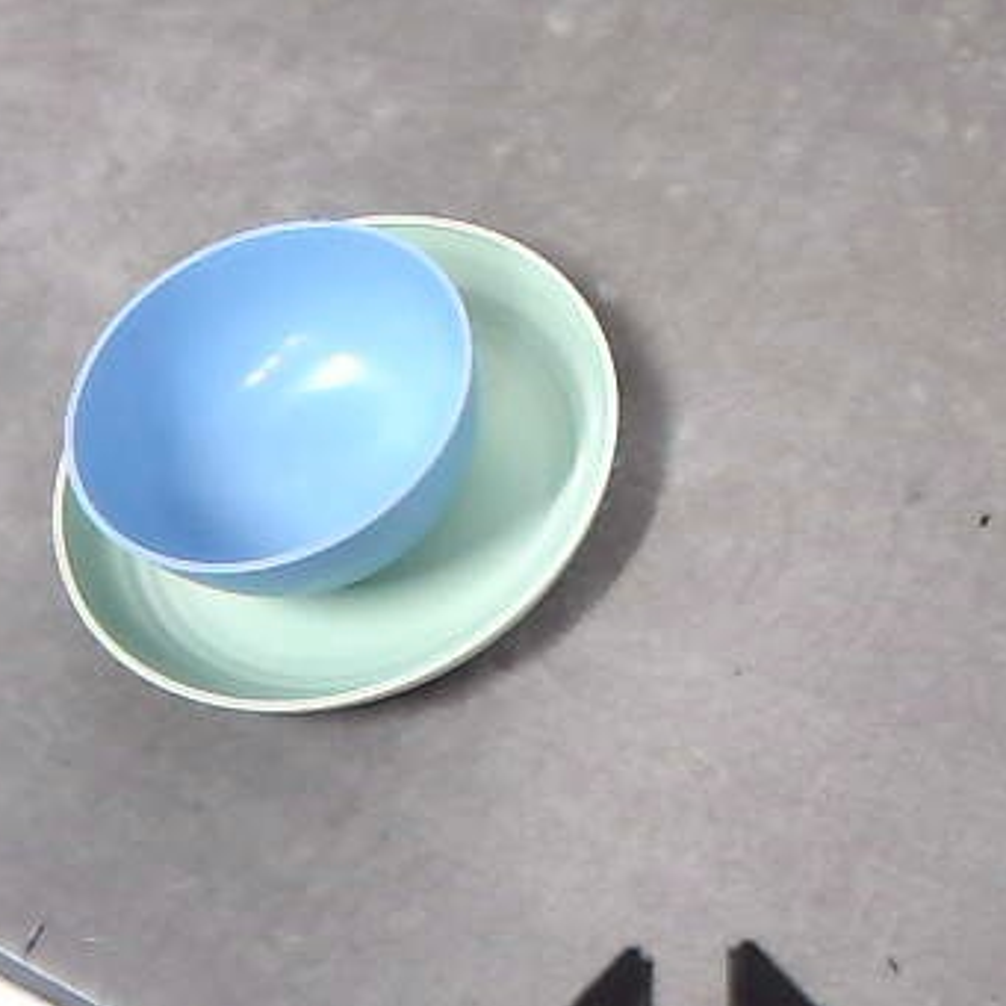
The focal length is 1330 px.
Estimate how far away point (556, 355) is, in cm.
46.4
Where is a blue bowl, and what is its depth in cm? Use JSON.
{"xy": [269, 423], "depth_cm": 47.1}
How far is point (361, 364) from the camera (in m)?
0.47
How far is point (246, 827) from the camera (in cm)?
42.5
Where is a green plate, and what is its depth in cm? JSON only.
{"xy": [361, 644], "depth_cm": 43.5}
